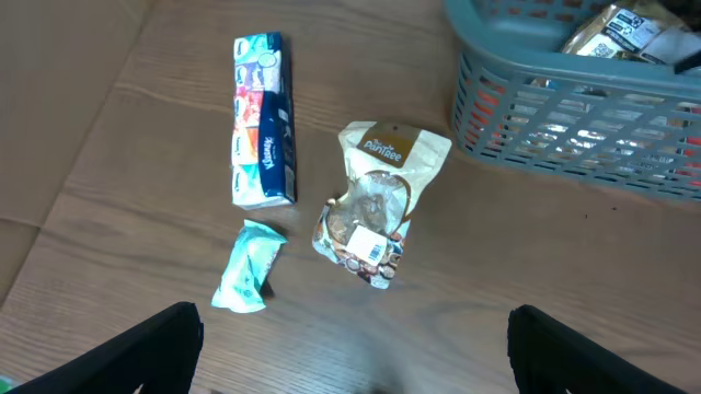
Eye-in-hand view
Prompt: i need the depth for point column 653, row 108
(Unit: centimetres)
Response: Depth: 26.4 cm.

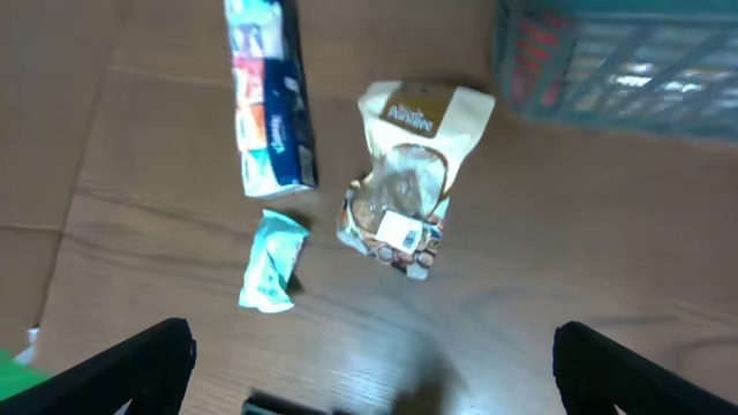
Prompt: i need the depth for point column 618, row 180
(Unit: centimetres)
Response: Depth: 41.0 cm.

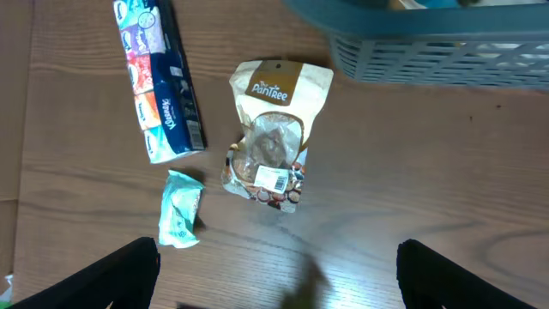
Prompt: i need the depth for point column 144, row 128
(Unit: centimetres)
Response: Depth: 42.2 cm.

